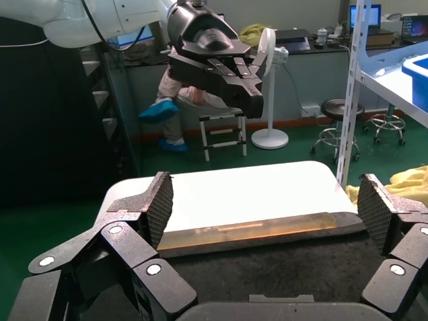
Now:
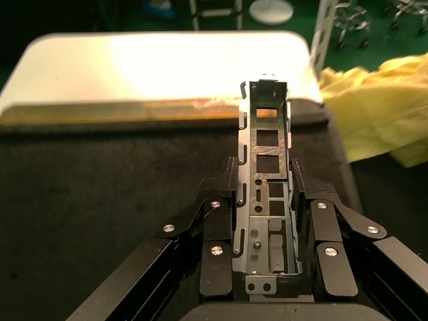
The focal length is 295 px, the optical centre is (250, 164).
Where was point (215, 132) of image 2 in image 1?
[283, 247]
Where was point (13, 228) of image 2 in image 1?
out of view
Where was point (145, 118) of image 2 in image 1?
[223, 240]
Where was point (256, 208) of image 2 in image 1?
hidden
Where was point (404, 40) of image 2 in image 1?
[388, 151]
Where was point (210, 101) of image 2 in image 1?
[274, 221]
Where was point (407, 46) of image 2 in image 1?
[392, 154]
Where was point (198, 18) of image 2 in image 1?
[208, 149]
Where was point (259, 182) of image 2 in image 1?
hidden
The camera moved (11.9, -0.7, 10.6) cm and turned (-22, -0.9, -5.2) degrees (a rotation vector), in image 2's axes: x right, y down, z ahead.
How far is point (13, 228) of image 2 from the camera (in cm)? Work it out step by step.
In image 1: out of view, so can't triangulate
Depth ≈ 34.6 cm
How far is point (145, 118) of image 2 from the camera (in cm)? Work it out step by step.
In image 1: (223, 240)
Lens distortion: small
With the camera's turn undone = (223, 240) rotated by (22, 0.9, 5.2) degrees = (227, 123)
Shift in x = 227 - 145 = 82 px
Pixels from centre = 227 - 250 = -23 px
Depth = (focal length × move right - pixels from centre × move ahead) / shift = (295 × 11.9 - (-23) × 10.6) / 82 = (3510.5 - (-243.8)) / 82 = 3754.3 / 82 = 45.8 cm
